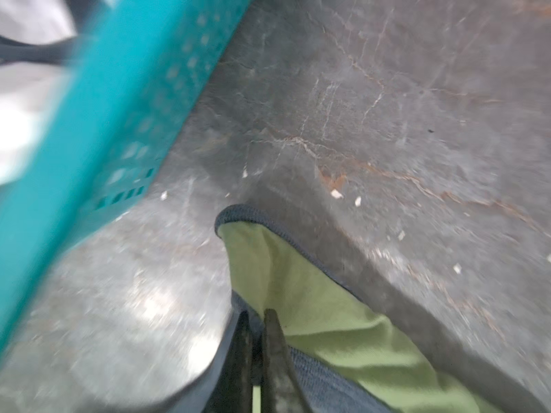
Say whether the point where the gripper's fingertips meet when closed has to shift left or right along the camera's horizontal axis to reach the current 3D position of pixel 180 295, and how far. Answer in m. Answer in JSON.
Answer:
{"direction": "left", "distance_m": 0.054}

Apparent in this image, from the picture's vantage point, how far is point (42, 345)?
141 mm

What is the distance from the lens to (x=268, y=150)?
0.146 meters

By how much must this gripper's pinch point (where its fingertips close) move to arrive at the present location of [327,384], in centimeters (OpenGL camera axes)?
(3.7, -4.6, -4.0)

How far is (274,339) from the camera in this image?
0.081 meters

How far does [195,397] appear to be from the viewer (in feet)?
0.471

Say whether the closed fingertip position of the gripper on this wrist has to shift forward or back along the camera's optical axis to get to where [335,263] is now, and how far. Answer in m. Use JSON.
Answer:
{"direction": "forward", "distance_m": 0.054}

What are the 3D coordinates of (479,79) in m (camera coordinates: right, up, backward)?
(0.127, 0.075, -0.153)

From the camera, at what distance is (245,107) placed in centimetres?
14.5

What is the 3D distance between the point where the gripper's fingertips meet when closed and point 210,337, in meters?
0.068

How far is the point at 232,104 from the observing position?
0.145m

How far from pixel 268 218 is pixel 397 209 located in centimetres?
8.2

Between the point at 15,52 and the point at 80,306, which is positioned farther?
the point at 80,306

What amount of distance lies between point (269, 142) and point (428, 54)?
11.3 cm

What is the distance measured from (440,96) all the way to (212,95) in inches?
5.66

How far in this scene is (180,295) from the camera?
0.476 ft

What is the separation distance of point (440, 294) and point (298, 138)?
0.418ft

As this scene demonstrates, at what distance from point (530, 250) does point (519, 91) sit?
9.3cm

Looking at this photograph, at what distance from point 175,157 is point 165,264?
0.065 m

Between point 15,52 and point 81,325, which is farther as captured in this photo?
point 81,325

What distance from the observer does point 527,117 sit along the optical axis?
15.5cm

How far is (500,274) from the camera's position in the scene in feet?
0.512

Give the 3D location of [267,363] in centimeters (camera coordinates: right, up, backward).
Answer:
(-0.3, -4.4, -7.1)

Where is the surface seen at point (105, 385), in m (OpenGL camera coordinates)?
(-0.111, -0.109, -0.144)
